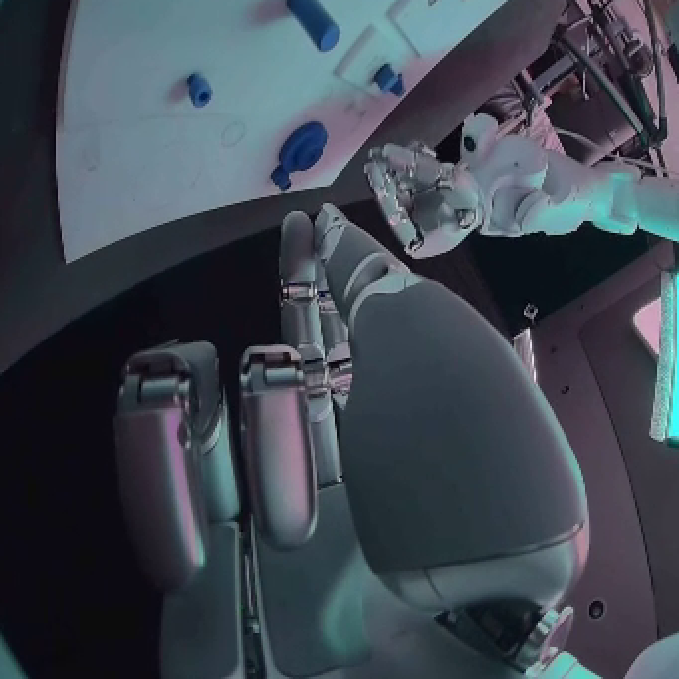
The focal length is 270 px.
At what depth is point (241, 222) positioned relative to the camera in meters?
0.36

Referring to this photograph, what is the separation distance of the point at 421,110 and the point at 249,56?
37.6 centimetres

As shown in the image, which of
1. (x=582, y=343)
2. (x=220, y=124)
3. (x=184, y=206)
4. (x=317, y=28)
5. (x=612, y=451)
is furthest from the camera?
(x=582, y=343)

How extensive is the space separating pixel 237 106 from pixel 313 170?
205 millimetres

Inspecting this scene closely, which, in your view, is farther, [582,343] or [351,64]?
[582,343]

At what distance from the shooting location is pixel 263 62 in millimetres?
143

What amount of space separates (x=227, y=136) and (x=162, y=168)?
0.06 m

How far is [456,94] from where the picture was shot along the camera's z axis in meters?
0.40

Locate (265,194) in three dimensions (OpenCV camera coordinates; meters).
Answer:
(-0.100, -0.148, 0.325)

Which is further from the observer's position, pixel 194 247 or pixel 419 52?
pixel 194 247

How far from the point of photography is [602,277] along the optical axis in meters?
1.78

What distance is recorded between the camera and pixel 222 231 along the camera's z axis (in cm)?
34.2

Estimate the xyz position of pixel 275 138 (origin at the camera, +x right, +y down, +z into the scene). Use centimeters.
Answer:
(-7.1, -16.2, 24.3)

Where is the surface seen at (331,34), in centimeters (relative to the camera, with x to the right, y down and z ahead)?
(-1.1, -13.3, 11.0)

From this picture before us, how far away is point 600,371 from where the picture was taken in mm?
1328

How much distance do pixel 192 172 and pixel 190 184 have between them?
14mm

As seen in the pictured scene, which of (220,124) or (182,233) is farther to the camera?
(182,233)

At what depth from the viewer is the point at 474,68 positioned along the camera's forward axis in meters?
0.33

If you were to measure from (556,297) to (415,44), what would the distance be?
9.048 feet

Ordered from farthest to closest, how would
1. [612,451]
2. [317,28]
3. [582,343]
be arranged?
1. [582,343]
2. [612,451]
3. [317,28]

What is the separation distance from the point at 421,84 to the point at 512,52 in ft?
0.84

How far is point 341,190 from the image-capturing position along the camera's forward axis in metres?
0.51

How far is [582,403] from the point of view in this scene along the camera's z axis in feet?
4.30
